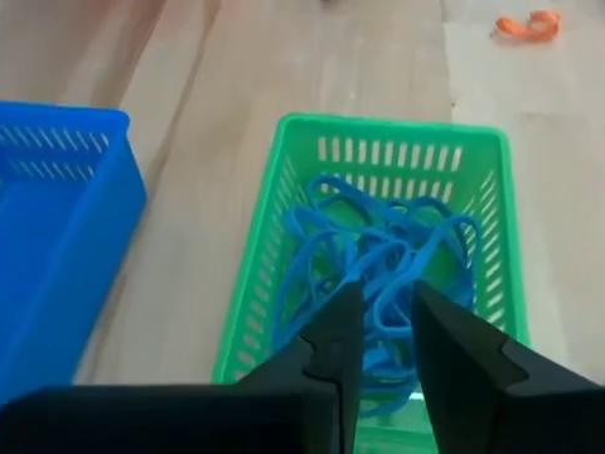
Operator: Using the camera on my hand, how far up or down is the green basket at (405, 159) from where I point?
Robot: Up: 13 millimeters
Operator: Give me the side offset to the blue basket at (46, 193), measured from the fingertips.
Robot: Left: 198 millimeters
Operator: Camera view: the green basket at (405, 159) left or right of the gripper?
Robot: Right
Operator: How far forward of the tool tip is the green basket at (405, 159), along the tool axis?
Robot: 120 millimeters
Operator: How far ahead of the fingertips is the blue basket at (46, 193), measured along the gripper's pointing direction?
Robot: 144 millimeters
